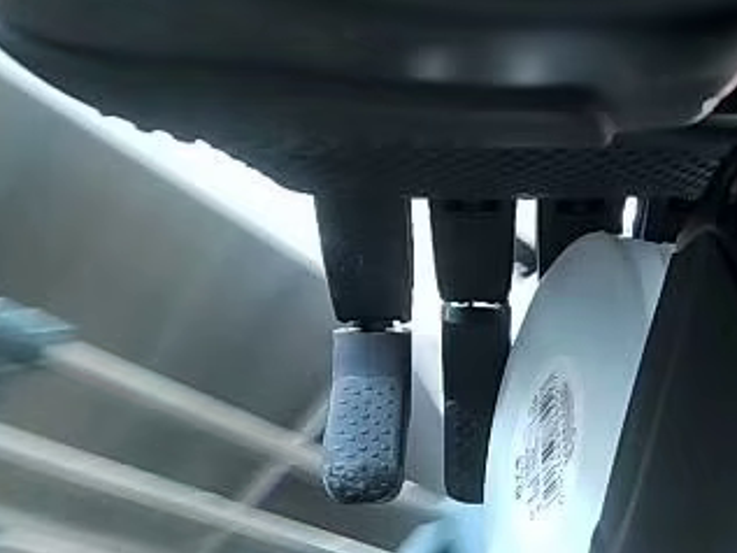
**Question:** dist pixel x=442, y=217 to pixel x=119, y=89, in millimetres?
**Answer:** 59 mm.

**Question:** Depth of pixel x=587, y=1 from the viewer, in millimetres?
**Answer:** 49 mm.

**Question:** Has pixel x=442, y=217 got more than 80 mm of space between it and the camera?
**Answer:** Yes.

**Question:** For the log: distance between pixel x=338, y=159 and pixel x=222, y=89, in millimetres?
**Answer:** 30 mm.

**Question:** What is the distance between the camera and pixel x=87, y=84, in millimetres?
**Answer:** 70 mm.

